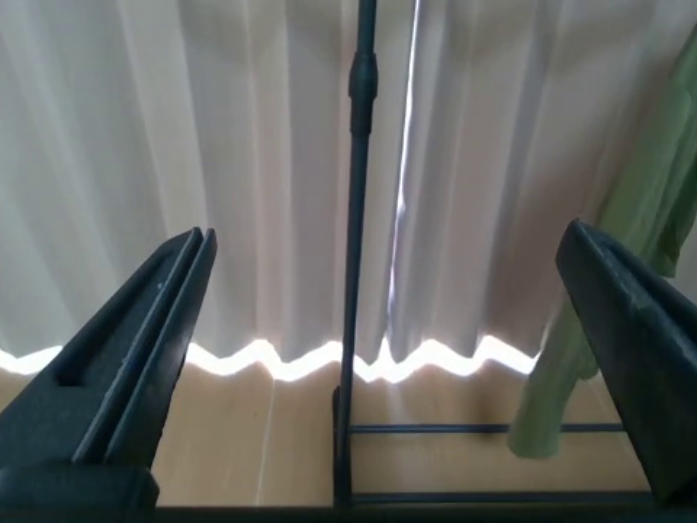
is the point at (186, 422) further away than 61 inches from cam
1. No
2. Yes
1.
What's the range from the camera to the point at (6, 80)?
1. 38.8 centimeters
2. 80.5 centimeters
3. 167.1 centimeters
2.
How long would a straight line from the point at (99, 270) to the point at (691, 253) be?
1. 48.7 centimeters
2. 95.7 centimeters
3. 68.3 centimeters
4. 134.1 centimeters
4.
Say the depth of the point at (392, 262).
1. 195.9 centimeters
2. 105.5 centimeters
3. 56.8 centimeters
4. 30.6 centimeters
2.
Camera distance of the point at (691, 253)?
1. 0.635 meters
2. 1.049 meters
2.
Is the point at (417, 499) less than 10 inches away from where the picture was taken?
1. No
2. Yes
1.
